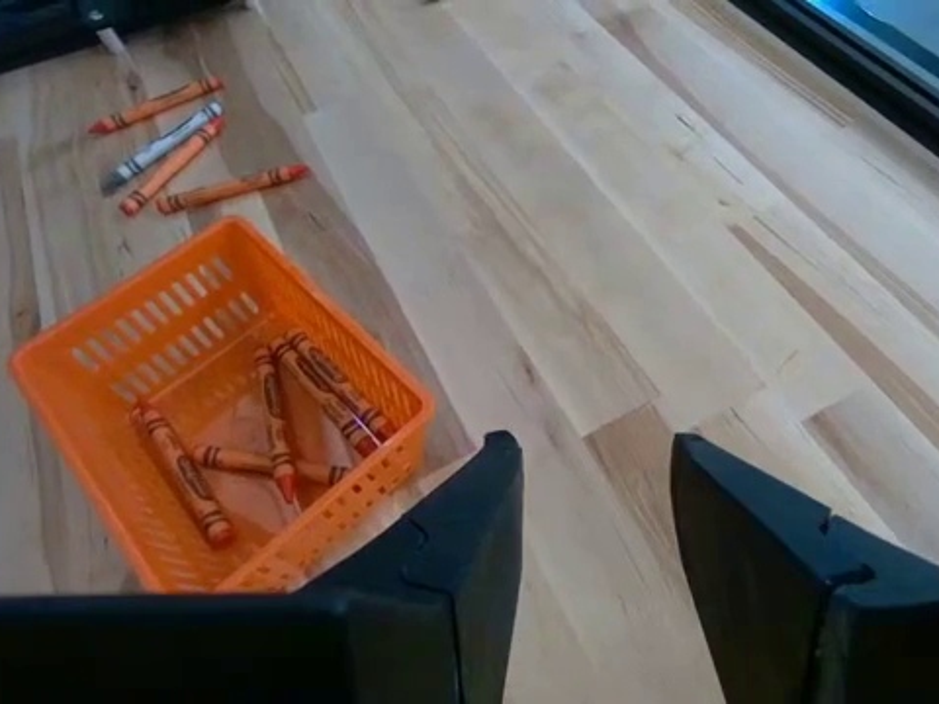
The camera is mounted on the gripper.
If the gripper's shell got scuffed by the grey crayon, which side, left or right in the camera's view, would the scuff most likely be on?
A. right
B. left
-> B
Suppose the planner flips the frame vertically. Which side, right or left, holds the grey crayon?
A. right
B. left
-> B
